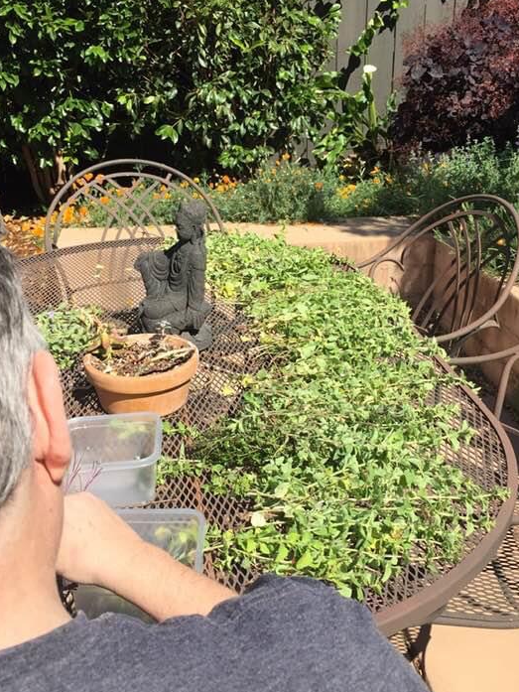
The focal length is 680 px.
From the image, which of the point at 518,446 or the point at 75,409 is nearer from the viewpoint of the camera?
the point at 75,409

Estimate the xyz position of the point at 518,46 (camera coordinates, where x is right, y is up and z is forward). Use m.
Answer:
(2.45, 2.84, 6.35)

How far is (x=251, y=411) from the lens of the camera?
1725 millimetres

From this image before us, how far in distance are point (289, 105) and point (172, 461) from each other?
5.53 meters

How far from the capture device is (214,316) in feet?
8.43

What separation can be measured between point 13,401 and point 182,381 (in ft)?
4.09

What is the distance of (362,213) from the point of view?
5.86 m

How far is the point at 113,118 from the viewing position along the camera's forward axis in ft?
21.0

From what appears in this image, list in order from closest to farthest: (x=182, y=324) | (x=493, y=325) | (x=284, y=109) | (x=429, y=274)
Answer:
(x=182, y=324), (x=493, y=325), (x=429, y=274), (x=284, y=109)

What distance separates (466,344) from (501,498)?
2.97 m

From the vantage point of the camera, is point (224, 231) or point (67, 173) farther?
point (67, 173)

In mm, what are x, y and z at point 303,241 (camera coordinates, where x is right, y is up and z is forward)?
(309, 740, 4784)

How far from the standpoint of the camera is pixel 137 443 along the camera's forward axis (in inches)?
66.5

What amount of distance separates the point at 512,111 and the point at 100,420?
5914mm

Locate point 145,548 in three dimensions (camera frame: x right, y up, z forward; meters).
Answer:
(-0.18, -0.32, 1.09)

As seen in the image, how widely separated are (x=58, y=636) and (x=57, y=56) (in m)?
5.82

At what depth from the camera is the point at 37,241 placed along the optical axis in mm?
4988

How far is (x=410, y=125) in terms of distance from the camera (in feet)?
22.6

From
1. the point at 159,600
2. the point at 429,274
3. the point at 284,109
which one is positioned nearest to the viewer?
the point at 159,600

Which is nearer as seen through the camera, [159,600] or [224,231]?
[159,600]

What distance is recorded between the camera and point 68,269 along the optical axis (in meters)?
3.11

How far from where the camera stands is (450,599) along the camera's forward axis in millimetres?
1324

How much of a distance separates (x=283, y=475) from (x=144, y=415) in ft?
1.45
